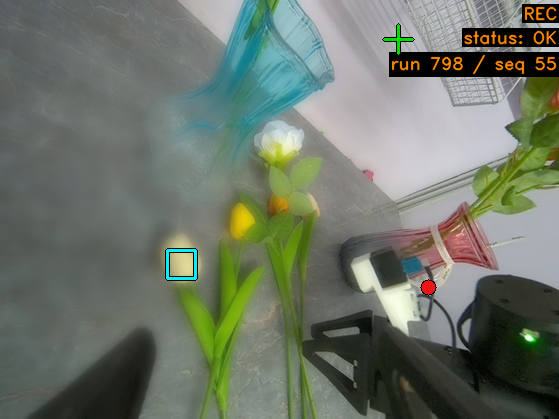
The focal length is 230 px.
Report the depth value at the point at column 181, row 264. The point at column 181, row 264 sits 22 cm from the camera.
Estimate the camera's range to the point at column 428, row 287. Along the camera's viewing axis, the point at column 428, row 287 is 38 cm out.
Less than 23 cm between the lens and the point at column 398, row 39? No.
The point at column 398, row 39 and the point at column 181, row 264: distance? Measured in 3D, the distance from the point at column 398, row 39 to the point at column 181, row 264 is 57 cm.
